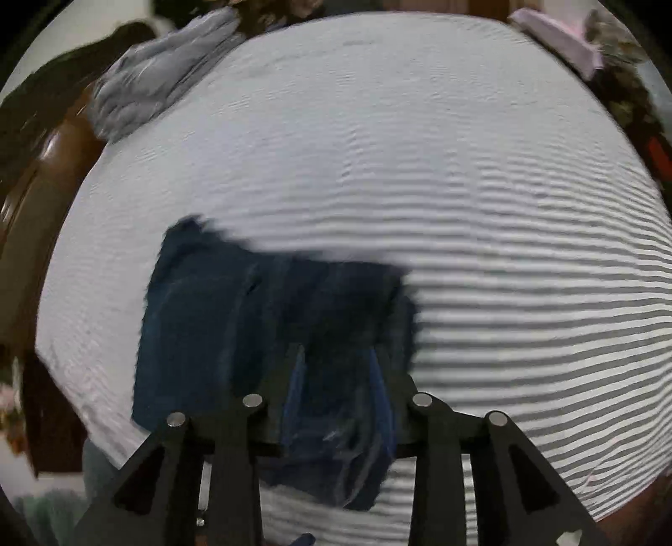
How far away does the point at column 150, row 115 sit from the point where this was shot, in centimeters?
approximately 58.5 centimeters

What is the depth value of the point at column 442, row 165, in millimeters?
approximately 255 millimeters

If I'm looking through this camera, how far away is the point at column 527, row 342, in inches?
approximately 6.9 inches

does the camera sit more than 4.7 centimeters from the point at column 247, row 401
yes

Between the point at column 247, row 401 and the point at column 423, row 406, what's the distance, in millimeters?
approximately 52 millimeters

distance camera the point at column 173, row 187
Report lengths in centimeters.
approximately 36.7 centimeters

